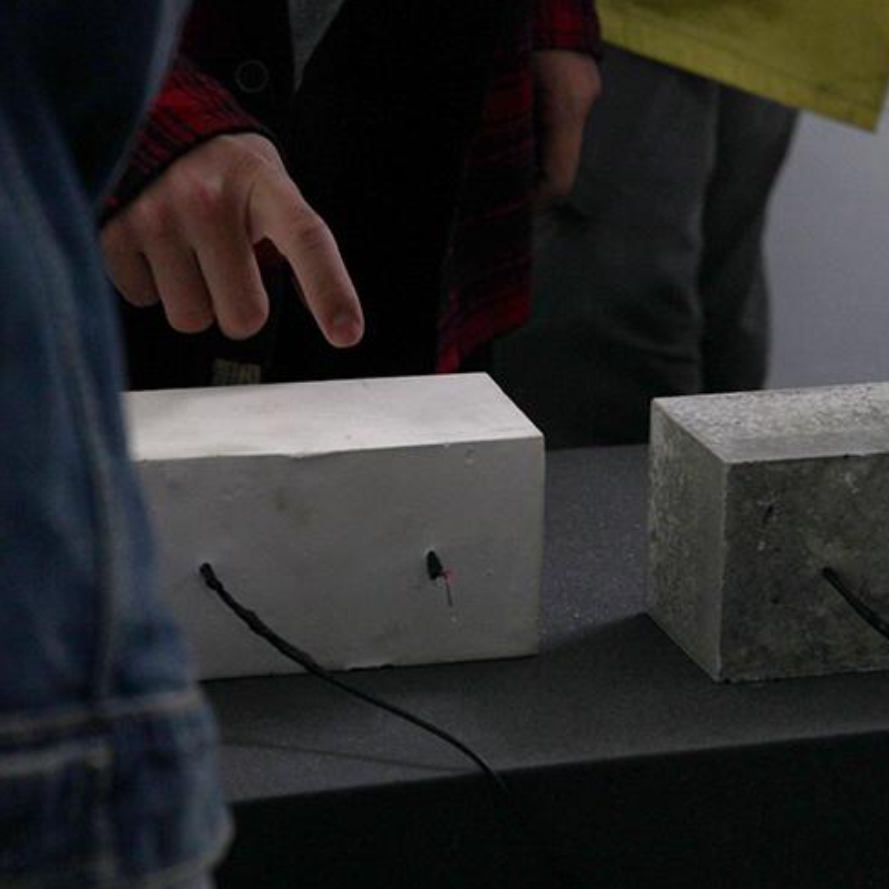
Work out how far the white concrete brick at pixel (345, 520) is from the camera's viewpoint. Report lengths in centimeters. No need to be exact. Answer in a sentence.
The estimated depth of the white concrete brick at pixel (345, 520) from the camera is 147 centimeters.
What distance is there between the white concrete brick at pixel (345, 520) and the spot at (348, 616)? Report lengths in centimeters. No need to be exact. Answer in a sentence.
From the white concrete brick at pixel (345, 520) to the spot at (348, 616) it is 4 centimeters.
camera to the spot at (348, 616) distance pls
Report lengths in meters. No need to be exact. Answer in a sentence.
In camera coordinates, the spot at (348, 616) has a depth of 1.48 meters.
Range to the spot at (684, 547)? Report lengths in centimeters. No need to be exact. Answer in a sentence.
The range from the camera to the spot at (684, 547) is 151 centimeters.
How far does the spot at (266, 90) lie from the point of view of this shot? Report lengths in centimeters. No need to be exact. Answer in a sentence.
Along the camera's viewing axis, the spot at (266, 90) is 179 centimeters out.
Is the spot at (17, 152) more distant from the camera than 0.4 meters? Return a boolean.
true
